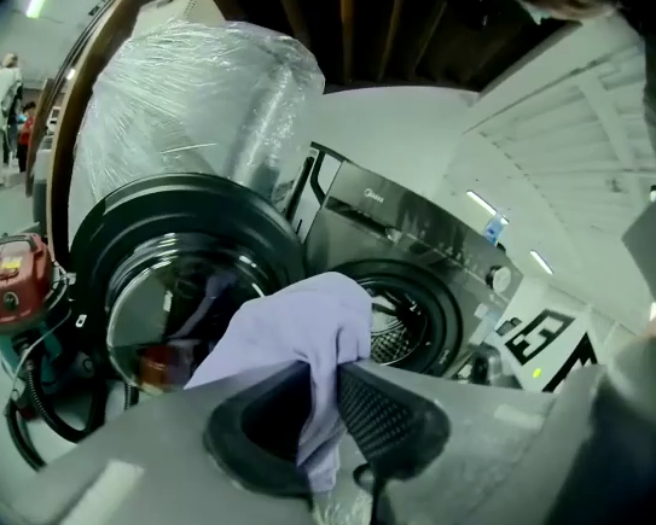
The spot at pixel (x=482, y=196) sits 280 cm from the camera.
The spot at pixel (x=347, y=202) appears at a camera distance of 41 cm.
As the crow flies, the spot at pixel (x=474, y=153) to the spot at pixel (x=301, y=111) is 301 cm.
